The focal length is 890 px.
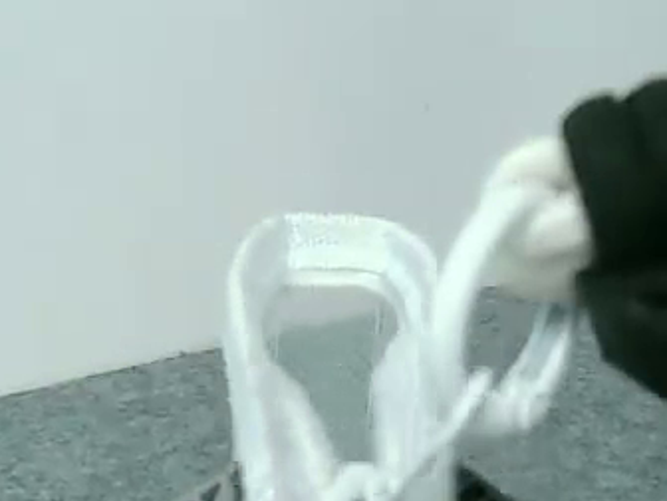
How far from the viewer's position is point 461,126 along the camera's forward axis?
548 mm

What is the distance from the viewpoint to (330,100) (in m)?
0.514

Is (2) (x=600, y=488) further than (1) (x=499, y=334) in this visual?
No

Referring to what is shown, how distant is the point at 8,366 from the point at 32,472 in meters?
0.139

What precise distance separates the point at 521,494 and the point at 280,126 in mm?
251

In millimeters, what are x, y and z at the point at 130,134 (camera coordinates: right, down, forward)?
(-108, -61, 485)

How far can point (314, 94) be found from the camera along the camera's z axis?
0.509 m

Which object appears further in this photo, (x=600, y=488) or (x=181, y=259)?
(x=181, y=259)

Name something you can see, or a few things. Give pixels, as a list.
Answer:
- pouch [322, 374]

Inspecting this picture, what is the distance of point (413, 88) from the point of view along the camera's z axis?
0.527 metres

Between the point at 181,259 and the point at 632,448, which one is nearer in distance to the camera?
the point at 632,448

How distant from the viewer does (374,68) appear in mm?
513

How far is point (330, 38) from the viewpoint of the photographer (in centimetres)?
49.8

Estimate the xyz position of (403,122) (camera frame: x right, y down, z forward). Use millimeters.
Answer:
(41, -74, 535)

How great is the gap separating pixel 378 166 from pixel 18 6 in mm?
212

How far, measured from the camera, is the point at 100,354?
1.751 feet

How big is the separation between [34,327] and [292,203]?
164 mm

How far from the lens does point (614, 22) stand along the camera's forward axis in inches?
21.61
